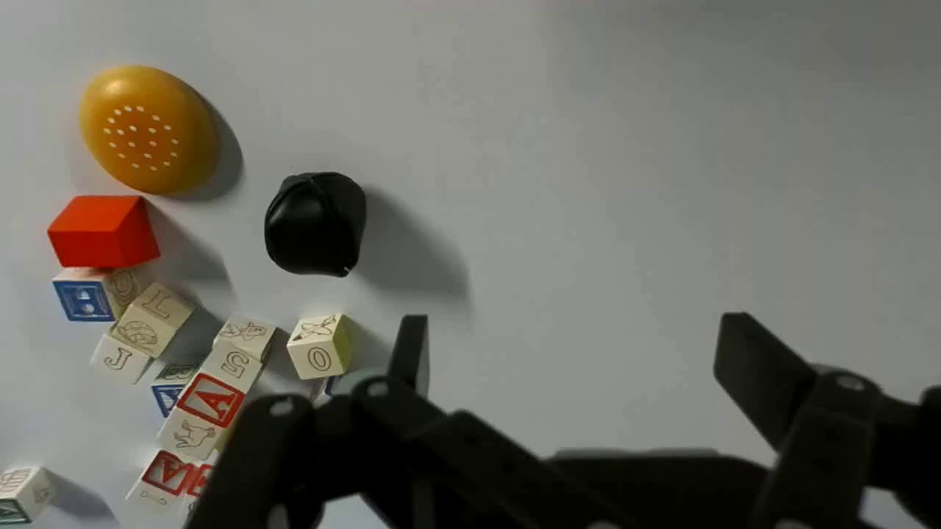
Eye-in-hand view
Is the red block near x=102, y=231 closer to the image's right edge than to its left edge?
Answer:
no
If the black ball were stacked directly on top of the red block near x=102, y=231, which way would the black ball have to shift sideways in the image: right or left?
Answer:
left
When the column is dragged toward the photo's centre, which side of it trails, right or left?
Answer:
left
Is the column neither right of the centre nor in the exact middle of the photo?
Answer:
yes
